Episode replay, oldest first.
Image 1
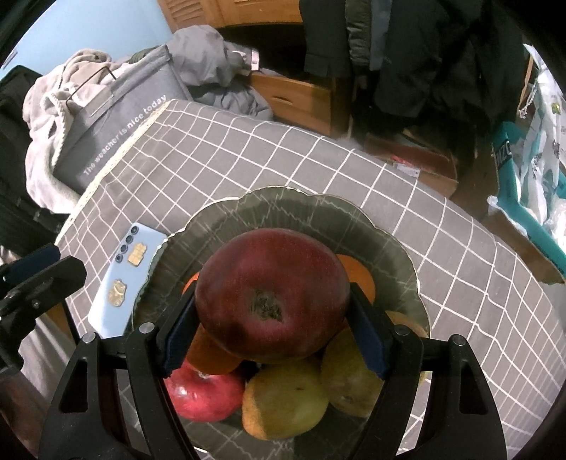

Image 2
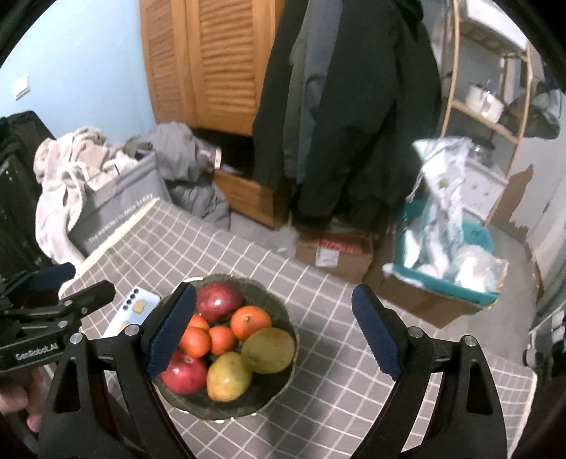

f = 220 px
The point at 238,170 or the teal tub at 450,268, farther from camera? point at 238,170
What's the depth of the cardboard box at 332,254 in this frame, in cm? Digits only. 70.4
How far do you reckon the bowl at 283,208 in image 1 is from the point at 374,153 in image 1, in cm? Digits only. 47.0
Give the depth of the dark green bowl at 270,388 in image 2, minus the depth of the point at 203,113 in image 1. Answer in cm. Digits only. -6.4
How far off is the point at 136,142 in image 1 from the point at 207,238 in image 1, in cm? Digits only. 27.3
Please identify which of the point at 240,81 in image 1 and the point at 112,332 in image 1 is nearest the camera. point at 112,332 in image 1
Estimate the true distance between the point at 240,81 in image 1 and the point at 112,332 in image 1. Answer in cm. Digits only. 80.7
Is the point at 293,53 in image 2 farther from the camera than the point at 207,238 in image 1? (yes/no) Yes
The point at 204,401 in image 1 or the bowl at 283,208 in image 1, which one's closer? point at 204,401 in image 1
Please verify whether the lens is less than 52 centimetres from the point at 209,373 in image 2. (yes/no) Yes
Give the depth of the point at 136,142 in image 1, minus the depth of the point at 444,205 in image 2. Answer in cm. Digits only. -5.9
